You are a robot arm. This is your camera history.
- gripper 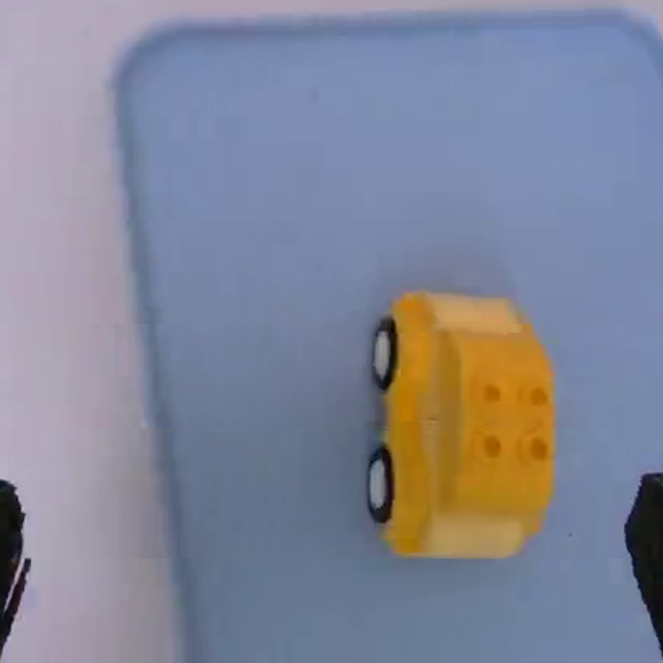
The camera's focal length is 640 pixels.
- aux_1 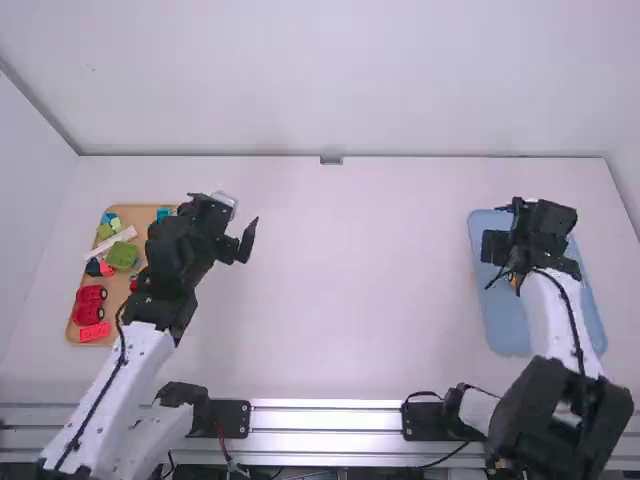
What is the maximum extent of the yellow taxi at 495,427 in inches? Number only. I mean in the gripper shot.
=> 3.6
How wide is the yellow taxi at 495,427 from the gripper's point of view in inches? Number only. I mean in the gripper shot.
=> 2.4
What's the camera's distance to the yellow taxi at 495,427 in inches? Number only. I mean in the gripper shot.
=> 7.9
